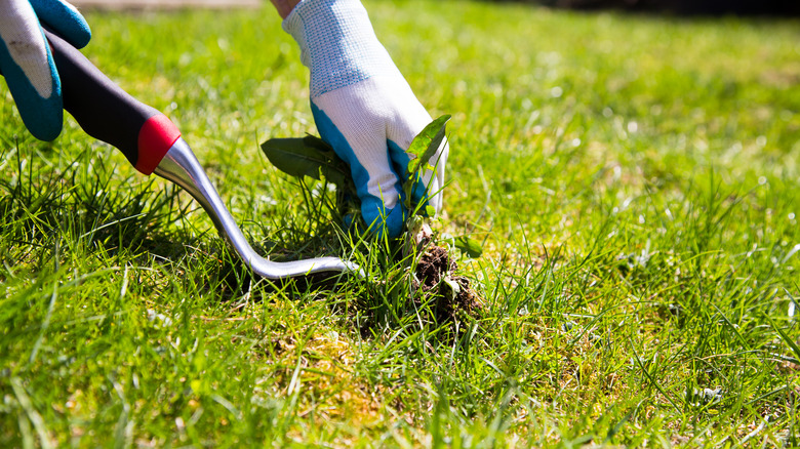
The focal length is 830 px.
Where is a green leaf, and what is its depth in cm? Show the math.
Pixel: (423, 156)
Opposite edges: (405, 206), (441, 116)
Size in the image = √((441 − 405)² + (206 − 116)²) = 97 px
True size ≈ 7.3 cm
Depth = focal length × true size / size in the image = 830 × 7.3 / 97 = 62.5 cm
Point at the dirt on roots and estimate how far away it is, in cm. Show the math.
Pixel: (444, 286)
Opposite edges: (423, 252), (464, 318)
Size in the image = √((464 − 423)² + (318 − 252)²) = 78 px
True size ≈ 5.8 cm
Depth = focal length × true size / size in the image = 830 × 5.8 / 78 = 61.7 cm
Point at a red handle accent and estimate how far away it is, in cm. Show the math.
Pixel: (155, 141)
Opposite edges: (142, 171), (165, 116)
Size in the image = √((165 − 142)² + (171 − 116)²) = 60 px
True size ≈ 4.2 cm
Depth = focal length × true size / size in the image = 830 × 4.2 / 60 = 58.1 cm
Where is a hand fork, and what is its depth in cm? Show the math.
Pixel: (159, 153)
Opposite edges: (45, 33), (362, 273)
Size in the image = √((362 − 45)² + (273 − 33)²) = 398 px
True size ≈ 28.1 cm
Depth = focal length × true size / size in the image = 830 × 28.1 / 398 = 58.6 cm
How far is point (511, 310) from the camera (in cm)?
62.2
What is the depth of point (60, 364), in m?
0.50
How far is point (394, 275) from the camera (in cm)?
61.8
